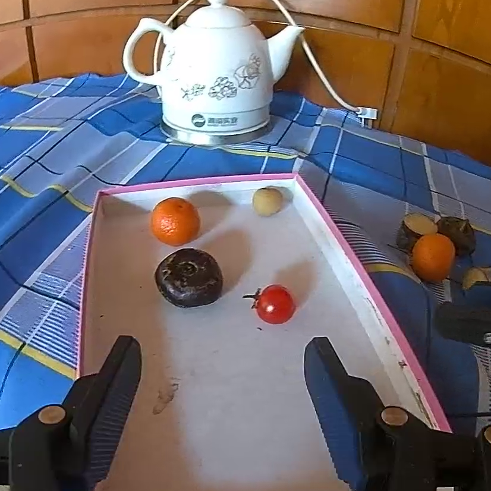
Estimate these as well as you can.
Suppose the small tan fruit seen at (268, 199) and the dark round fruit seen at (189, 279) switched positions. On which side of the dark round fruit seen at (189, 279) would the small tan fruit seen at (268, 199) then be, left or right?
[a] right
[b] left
b
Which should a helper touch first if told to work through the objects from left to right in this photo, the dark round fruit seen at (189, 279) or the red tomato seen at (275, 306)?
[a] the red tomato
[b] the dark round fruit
b
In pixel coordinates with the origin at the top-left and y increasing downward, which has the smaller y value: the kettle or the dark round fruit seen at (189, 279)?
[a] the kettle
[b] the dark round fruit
a
